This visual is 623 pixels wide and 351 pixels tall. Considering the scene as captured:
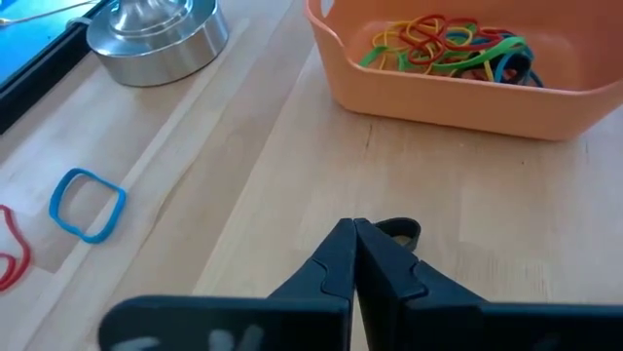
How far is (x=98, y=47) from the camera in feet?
0.903

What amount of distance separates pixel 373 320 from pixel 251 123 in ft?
0.650

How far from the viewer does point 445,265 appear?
0.566 ft

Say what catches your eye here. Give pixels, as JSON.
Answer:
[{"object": "black rubber band", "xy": [399, 232]}]

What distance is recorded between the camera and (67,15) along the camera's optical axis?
0.373 m

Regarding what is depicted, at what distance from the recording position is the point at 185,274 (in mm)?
186

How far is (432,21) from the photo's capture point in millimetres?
276

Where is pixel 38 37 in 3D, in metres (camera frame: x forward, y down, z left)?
(0.350, -0.159, 0.309)

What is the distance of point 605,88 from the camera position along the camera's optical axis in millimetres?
158

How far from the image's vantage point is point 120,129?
26.1cm

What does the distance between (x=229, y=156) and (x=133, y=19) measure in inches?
6.22

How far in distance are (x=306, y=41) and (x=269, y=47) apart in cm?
3.6

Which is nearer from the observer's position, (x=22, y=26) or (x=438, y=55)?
(x=438, y=55)

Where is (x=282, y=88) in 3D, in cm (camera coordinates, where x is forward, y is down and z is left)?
(26.7, -7.7, 2.7)

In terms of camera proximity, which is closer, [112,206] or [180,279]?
[180,279]

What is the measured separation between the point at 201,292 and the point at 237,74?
19.0 cm

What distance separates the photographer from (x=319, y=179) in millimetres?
213

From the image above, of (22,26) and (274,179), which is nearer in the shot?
(274,179)
